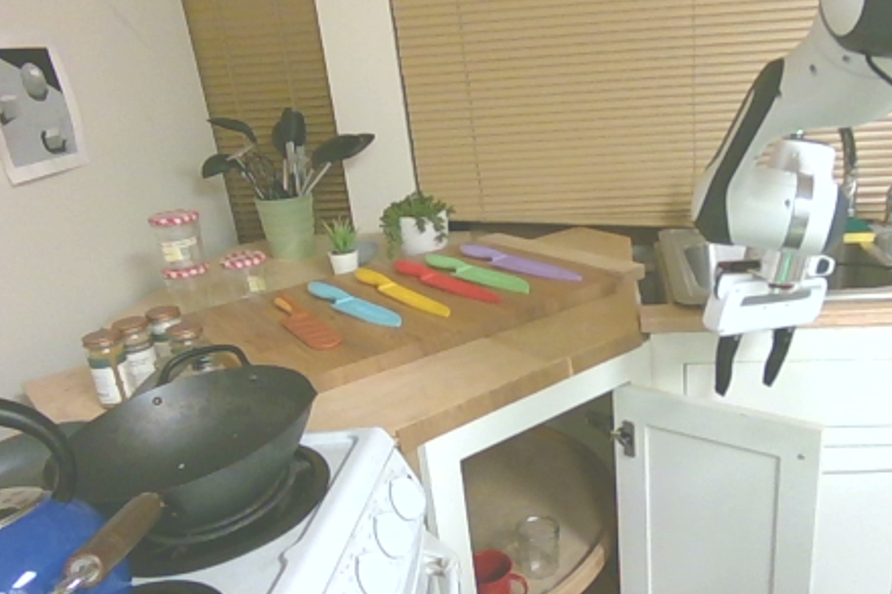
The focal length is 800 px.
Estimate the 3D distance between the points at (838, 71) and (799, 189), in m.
0.211
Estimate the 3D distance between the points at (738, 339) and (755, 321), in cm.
3.3
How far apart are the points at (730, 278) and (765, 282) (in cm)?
5.4
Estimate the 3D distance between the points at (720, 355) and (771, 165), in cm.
26.2
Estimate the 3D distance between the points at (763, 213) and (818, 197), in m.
0.063
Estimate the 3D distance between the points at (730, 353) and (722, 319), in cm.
6.8
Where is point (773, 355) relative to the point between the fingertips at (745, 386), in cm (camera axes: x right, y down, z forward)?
4.1, -4.3, 0.2
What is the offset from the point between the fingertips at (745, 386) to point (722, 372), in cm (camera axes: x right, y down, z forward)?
-4.0, -2.2, -3.9
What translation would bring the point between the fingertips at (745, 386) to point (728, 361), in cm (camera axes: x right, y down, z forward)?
-3.6, -3.6, -5.6
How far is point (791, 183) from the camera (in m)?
0.923
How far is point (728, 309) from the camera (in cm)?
103.6
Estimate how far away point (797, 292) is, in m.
1.097
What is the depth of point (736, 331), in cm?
107.2
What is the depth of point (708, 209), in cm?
92.8
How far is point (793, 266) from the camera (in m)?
1.030
